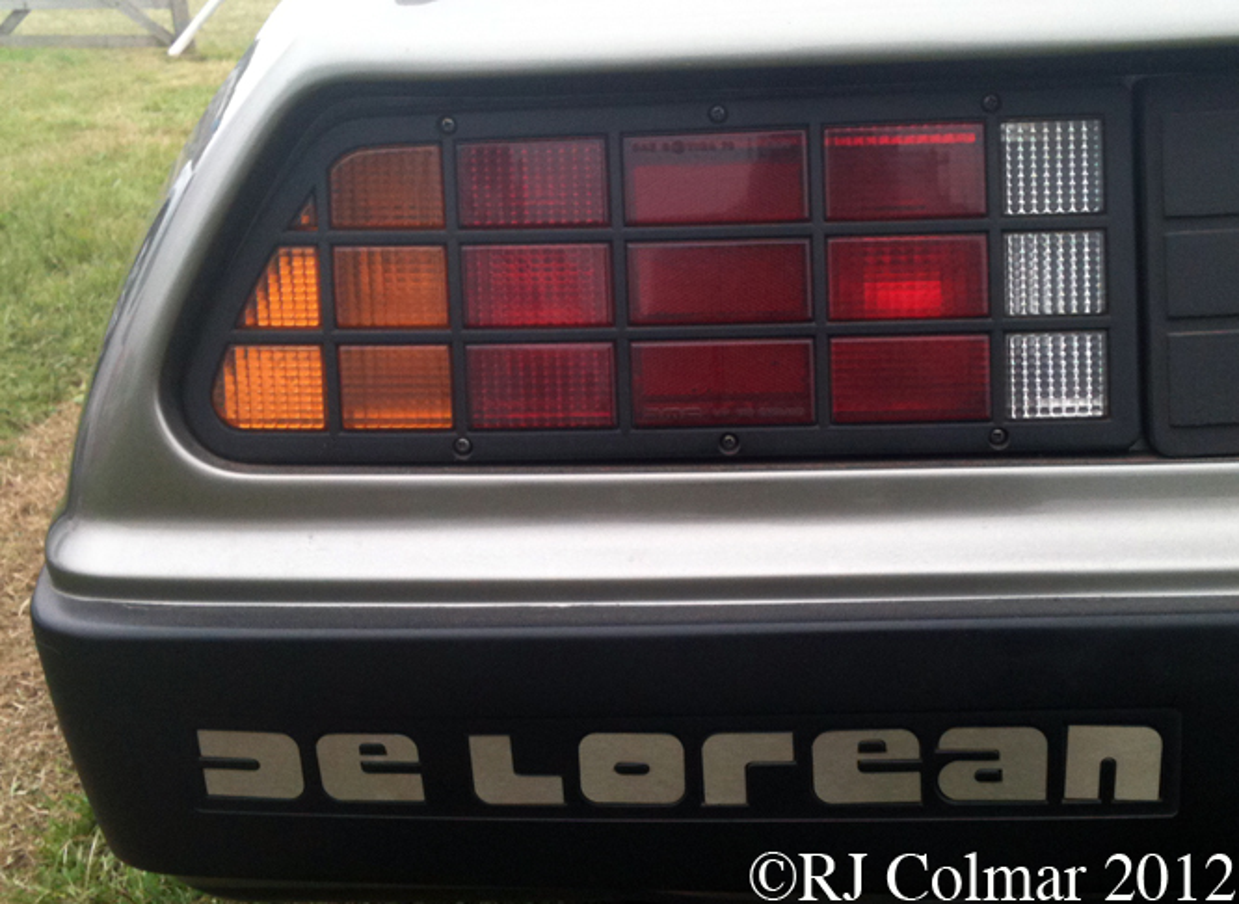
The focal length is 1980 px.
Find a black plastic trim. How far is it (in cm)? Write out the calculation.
Location: (620, 332)
Edges: (203, 317), (1133, 272)
Apparent size = √((1133 − 203)² + (317 − 272)²) = 931 px
Real size ≈ 53.6 cm
Depth = focal length × real size ÷ apparent size = 1980 × 53.6 ÷ 931 = 114.0 cm
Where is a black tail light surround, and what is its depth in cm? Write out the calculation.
Location: (683, 279)
Edges: (199, 317), (1130, 265)
Apparent size = √((1130 − 199)² + (317 − 265)²) = 932 px
Real size ≈ 53.4 cm
Depth = focal length × real size ÷ apparent size = 1980 × 53.4 ÷ 932 = 113.4 cm
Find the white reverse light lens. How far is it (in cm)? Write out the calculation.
Location: (1052, 166)
Edges: (1005, 172), (1100, 160)
Apparent size = √((1100 − 1005)² + (172 − 160)²) = 96 px
Real size ≈ 5.4 cm
Depth = focal length × real size ÷ apparent size = 1980 × 5.4 ÷ 96 = 111.4 cm
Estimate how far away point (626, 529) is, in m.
1.134
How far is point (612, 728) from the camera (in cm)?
111.7
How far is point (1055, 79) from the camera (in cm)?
111.1
